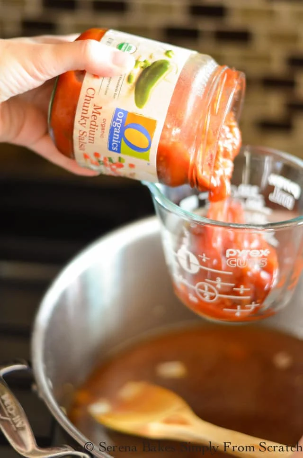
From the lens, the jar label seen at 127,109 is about 556mm away.
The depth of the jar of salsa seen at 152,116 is 553mm.
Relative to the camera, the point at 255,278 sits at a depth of 604mm.
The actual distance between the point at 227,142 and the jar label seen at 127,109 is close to 82mm.
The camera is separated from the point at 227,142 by 600mm.
